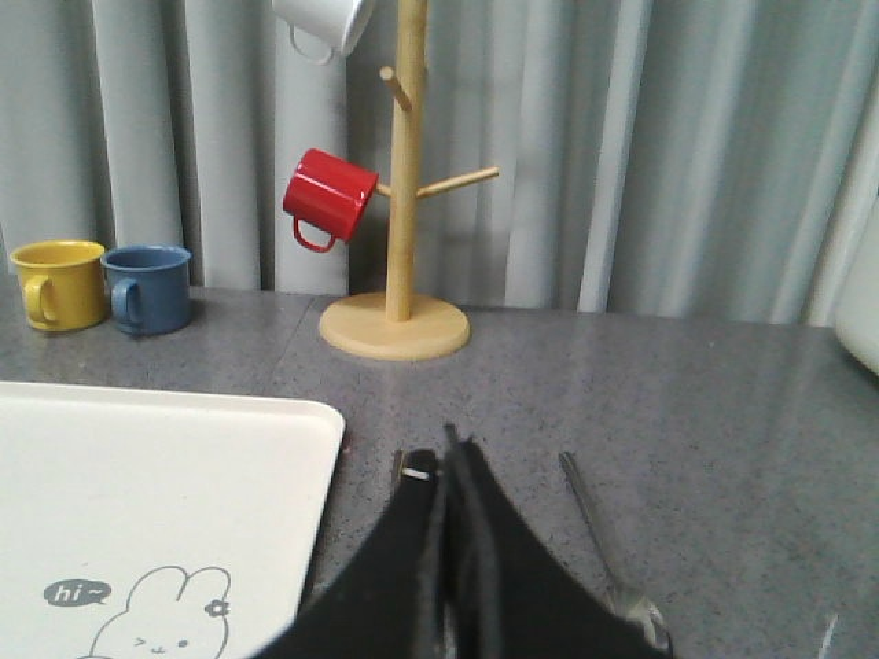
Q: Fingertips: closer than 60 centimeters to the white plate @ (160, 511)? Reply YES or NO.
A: YES.
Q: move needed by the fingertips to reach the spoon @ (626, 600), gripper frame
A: It's 9.7 centimeters to the right, 19.9 centimeters down and 18.9 centimeters forward.
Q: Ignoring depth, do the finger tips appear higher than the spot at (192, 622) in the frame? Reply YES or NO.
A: YES.
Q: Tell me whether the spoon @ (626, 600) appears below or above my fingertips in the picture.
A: The spoon @ (626, 600) appears below the fingertips in the picture.
